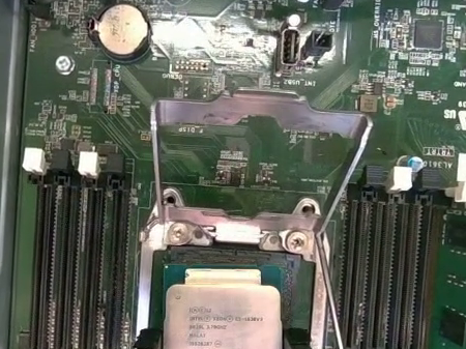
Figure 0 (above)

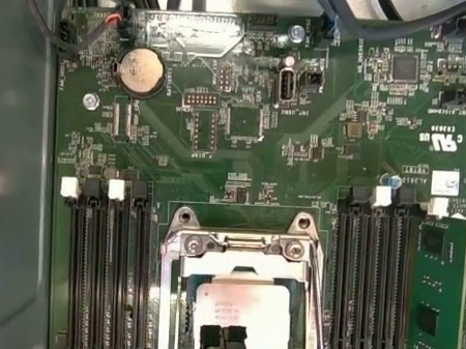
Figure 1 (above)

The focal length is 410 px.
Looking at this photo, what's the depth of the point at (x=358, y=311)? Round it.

20cm.

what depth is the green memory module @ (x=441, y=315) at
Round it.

17cm.

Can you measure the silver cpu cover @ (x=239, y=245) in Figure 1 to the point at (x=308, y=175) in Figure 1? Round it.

5cm.

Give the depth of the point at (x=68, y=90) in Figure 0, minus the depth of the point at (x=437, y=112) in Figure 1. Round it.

-4cm.

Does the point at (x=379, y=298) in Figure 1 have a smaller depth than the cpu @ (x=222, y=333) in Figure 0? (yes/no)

No.

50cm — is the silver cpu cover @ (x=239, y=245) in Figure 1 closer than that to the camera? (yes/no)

Yes.

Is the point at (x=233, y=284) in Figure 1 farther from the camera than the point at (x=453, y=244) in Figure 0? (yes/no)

Yes.

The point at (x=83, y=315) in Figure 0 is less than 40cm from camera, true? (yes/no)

Yes.

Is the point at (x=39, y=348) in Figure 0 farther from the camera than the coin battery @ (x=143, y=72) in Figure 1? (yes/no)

No.

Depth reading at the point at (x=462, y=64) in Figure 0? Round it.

17cm.

